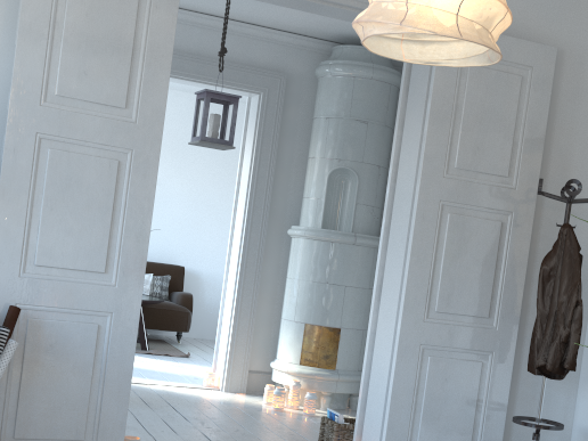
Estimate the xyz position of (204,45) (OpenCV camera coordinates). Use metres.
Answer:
(-0.67, -1.31, 7.78)

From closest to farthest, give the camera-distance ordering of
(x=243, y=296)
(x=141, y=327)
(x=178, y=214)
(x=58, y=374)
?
(x=58, y=374) < (x=243, y=296) < (x=141, y=327) < (x=178, y=214)

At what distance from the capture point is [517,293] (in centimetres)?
512

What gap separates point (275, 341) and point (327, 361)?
2.18ft

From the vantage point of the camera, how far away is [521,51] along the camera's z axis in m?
5.10

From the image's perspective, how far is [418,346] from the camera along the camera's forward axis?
16.2 ft

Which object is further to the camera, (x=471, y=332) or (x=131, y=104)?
(x=471, y=332)

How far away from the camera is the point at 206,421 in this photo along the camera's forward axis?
21.0 feet

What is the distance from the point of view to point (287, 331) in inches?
300

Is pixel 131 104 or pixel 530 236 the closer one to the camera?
pixel 131 104

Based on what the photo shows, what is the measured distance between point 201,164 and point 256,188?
161 inches

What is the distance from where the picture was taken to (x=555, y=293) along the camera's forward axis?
15.7ft

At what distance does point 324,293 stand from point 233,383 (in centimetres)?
106

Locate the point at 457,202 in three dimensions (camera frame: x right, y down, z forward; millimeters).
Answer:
(811, -89, 5000)

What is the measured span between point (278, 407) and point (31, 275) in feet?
10.6

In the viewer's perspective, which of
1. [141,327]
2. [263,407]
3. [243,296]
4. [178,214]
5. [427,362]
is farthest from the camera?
[178,214]

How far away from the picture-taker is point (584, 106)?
5.33 meters

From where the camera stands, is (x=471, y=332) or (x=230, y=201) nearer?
(x=471, y=332)

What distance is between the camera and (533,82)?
5.13 meters

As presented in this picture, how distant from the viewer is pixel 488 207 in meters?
5.06

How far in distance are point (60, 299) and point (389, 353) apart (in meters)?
1.64

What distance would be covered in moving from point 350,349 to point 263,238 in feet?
3.65

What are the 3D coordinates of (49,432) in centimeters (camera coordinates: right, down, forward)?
(-105, 91, 434)
